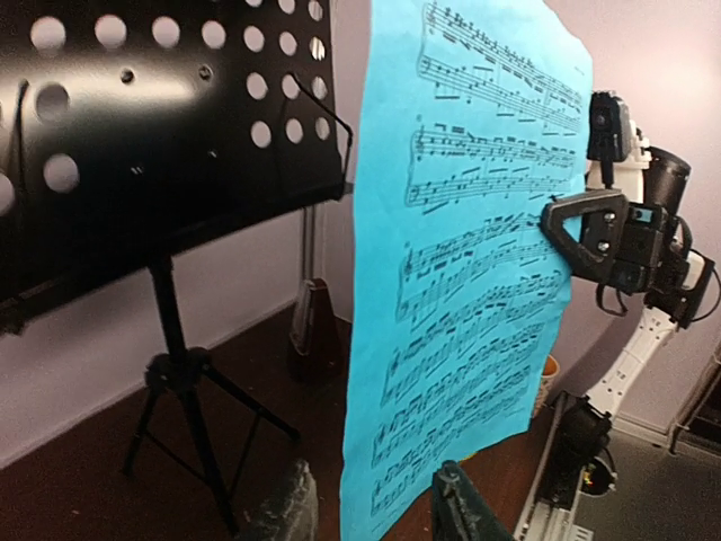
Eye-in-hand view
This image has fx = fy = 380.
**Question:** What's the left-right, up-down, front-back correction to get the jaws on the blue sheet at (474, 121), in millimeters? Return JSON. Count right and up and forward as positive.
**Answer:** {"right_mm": 37, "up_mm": 88, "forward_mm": 80}

